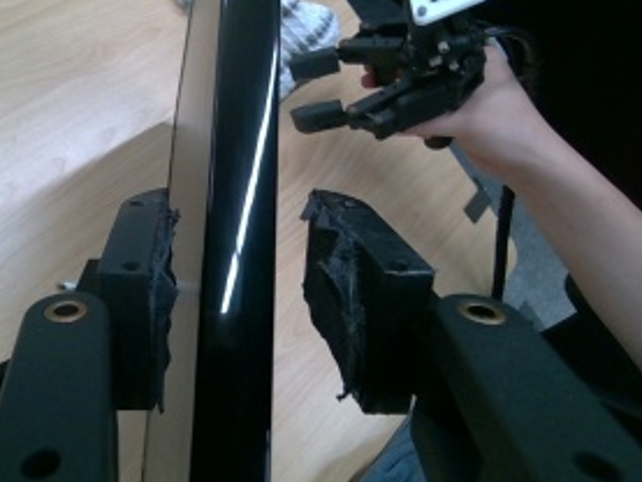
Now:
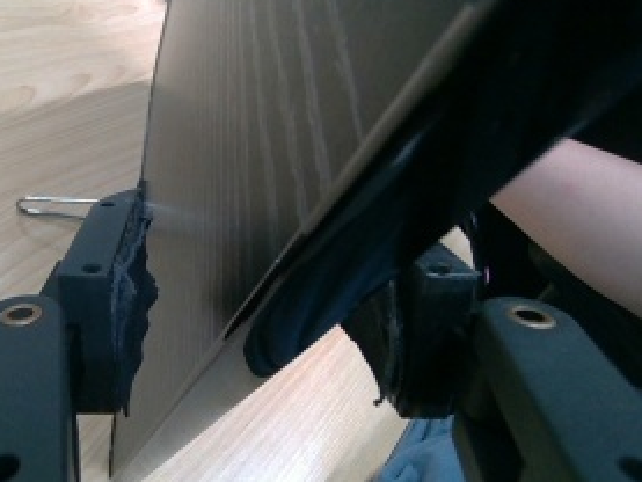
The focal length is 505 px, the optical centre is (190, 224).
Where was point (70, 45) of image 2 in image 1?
[95, 96]
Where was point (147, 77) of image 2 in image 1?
[170, 112]
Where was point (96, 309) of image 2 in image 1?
on the gripper
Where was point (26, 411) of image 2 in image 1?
on the gripper
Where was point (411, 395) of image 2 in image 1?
on the gripper
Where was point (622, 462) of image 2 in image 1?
on the gripper
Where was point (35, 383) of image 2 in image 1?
on the gripper
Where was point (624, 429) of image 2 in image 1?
on the gripper
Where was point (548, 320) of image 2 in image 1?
on the gripper
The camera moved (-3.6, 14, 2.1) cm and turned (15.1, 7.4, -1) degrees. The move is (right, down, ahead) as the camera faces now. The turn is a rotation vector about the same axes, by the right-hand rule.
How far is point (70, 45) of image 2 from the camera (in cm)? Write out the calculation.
Same point in image 1: (95, 96)
Lens distortion: small
Without the rotation = (95, 96) rotated by (-15.1, -7.4, 1) degrees = (30, 228)
Disparity in y = 228 - 45 = 183 px
Pixels from centre = 228 - 224 = 4 px
Depth = (focal length · move down - pixels from centre · move ahead) / disparity = (505 · 14 - 4 · 2.1) / 183 = (7070 - 8.4) / 183 = 7061.6 / 183 = 38.6 cm
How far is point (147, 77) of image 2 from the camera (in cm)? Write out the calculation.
Same point in image 1: (170, 112)
Lens distortion: small
Without the rotation = (170, 112) rotated by (-15.1, -7.4, 1) degrees = (106, 246)
Disparity in y = 246 - 77 = 169 px
Pixels from centre = 246 - 224 = 22 px
Depth = (focal length · move down - pixels from centre · move ahead) / disparity = (505 · 14 - 22 · 2.1) / 169 = (7070 - 46.2) / 169 = 7023.8 / 169 = 41.6 cm
